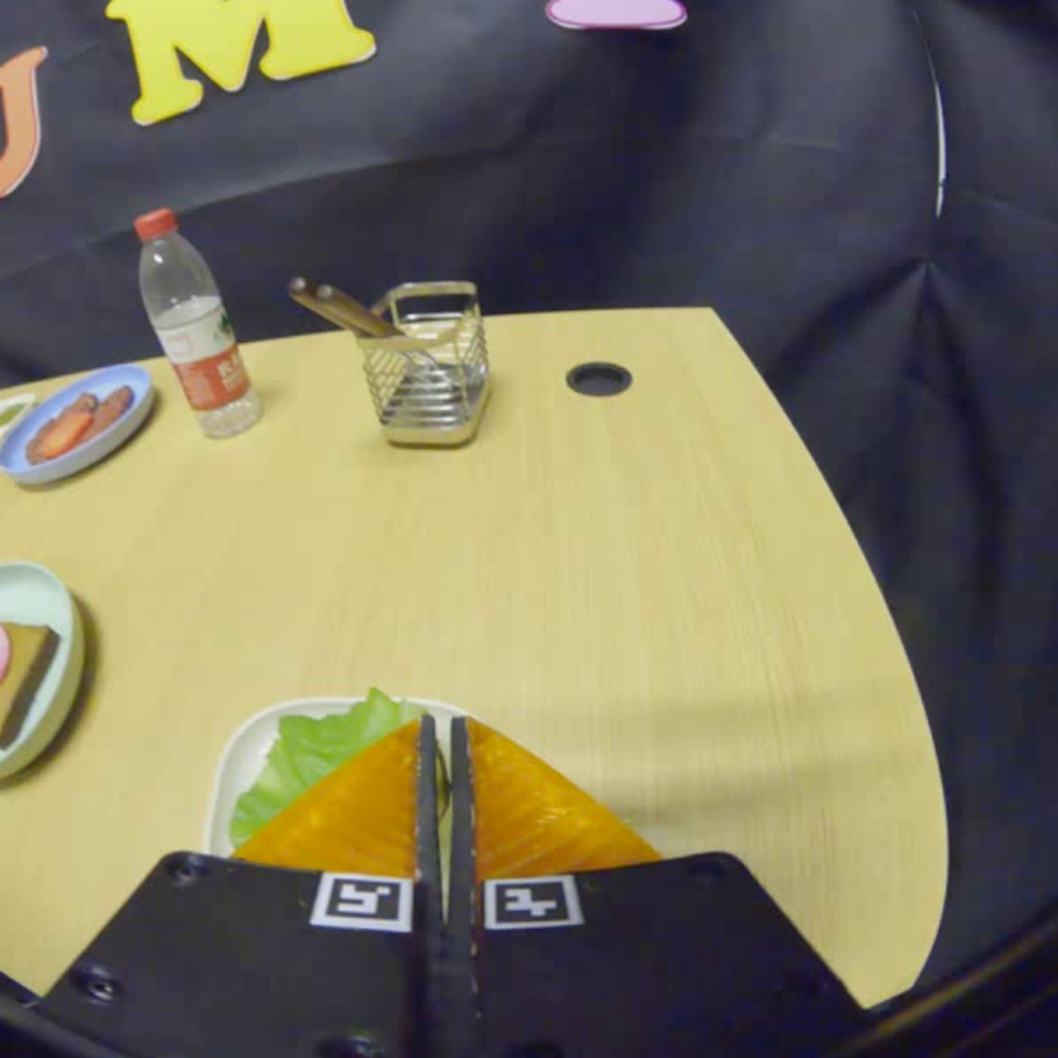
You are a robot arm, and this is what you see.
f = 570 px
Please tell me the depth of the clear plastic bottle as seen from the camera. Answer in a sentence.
The clear plastic bottle is at a depth of 40.9 centimeters.
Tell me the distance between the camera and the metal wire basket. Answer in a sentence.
The metal wire basket has a depth from the camera of 39.6 centimeters.
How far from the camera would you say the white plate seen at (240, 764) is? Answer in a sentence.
The white plate seen at (240, 764) is at a depth of 23.1 centimeters.
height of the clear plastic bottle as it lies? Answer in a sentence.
As it sits, the clear plastic bottle is 22.3 centimeters tall.
